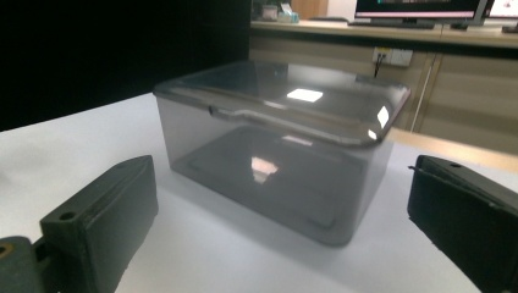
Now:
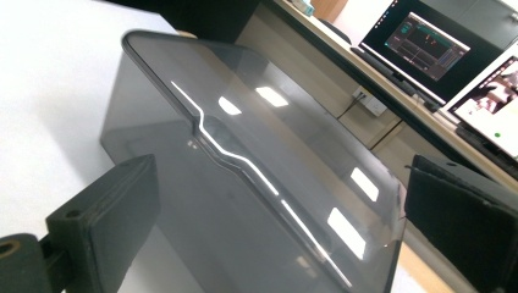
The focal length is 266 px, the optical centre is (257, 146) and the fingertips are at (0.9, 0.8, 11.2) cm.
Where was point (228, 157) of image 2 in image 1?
[237, 115]
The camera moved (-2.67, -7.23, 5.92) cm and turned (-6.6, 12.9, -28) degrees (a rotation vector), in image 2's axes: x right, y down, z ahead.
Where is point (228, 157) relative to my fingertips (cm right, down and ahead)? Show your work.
In image 1: (237, 115)
Lens distortion: small
Corrected for the turn = (237, 115) rotated by (6.6, -12.9, 28) degrees = (202, 62)
Shift in y = 62 - 157 = -95 px
Pixels from centre = 62 - 146 = -84 px
Depth = (focal length * move down - pixels from centre * move ahead) / shift = (266 * (-7.23) - (-84) * 5.92) / (-95) = (-1923.18 - (-497.28)) / (-95) = -1425.9 / (-95) = 15.0 cm
Right of the camera = (x - centre x) * depth / focal length = (228 - 257) * 15.0 / 266 = -1.6 cm
Down from the camera = (y - centre y) * depth / focal length = (157 - 146) * 15.0 / 266 = 0.6 cm
From the fingertips = (right, down, depth) - fingertips = (-1.6, 0.6, 15.0) - (0.9, 0.8, 11.2) = (-2.5, -0.2, 3.8) cm
Between the fingers? no
